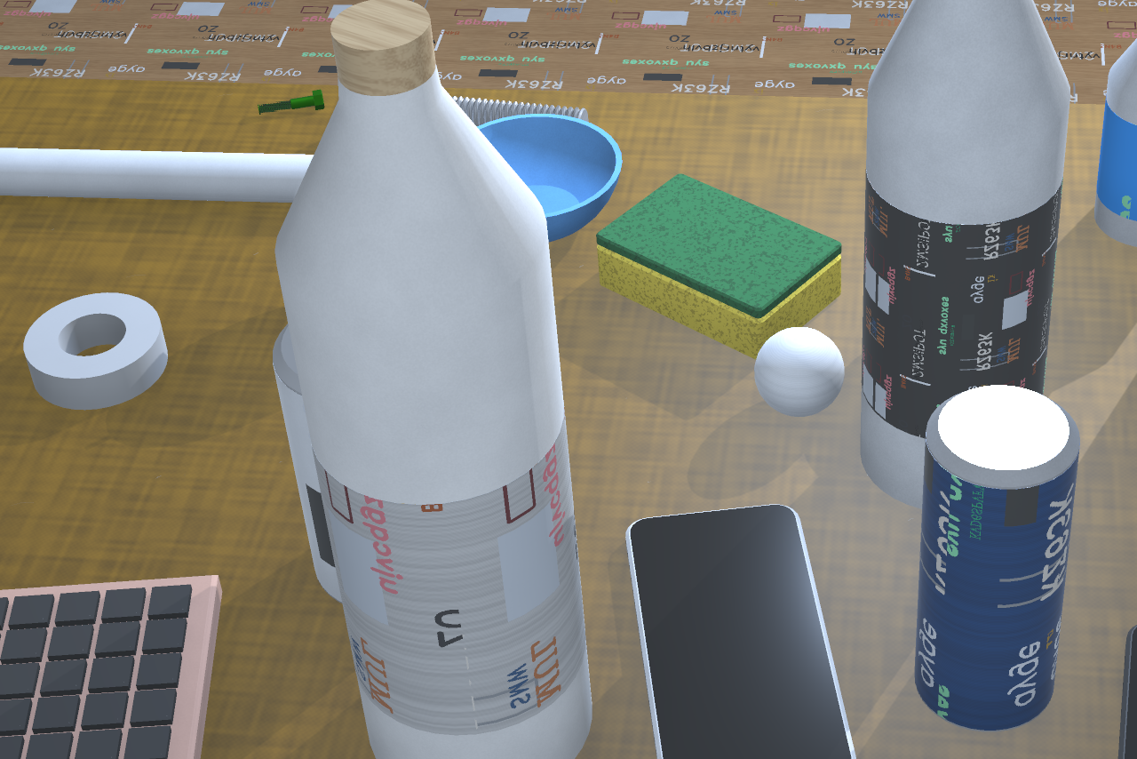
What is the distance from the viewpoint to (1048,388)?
0.98 meters

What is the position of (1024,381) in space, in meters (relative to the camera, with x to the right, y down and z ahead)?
(0.185, 0.001, 0.885)

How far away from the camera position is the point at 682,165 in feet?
3.71

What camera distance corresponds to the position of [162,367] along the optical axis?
1.03 metres

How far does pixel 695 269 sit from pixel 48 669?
0.34 metres

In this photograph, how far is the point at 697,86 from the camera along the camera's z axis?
2723 millimetres

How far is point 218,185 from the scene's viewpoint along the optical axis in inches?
44.01

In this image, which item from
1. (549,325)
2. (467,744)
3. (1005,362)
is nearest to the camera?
(549,325)

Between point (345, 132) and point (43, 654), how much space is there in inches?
12.40

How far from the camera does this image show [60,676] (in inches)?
33.86

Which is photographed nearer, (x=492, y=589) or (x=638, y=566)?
(x=492, y=589)

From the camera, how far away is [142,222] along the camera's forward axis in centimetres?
112.5

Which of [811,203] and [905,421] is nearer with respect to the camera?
[905,421]

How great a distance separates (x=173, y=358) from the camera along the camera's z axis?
103.7 centimetres

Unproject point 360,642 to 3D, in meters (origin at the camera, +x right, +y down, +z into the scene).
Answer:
(-0.075, 0.095, 0.787)

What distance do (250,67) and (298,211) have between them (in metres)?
2.20

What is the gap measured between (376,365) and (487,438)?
0.158 feet
